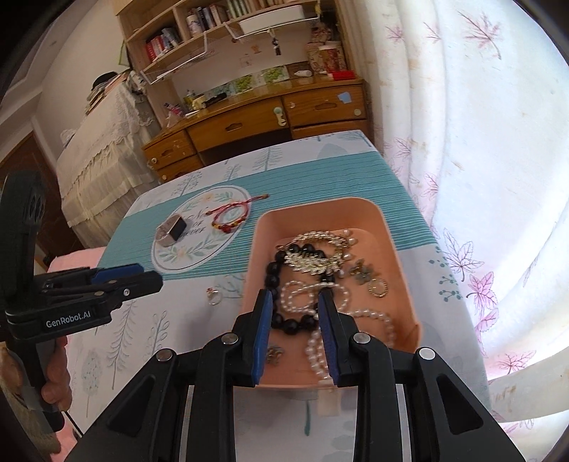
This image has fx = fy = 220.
* **farther-by point 353,155 vs point 350,366:** 30.4 cm
* **straight-line distance point 246,93 to point 210,365:** 136.8 cm
* **point 259,65 distance from lens:** 102.9 cm
* **farther target (point 350,69, point 161,206):** point 350,69
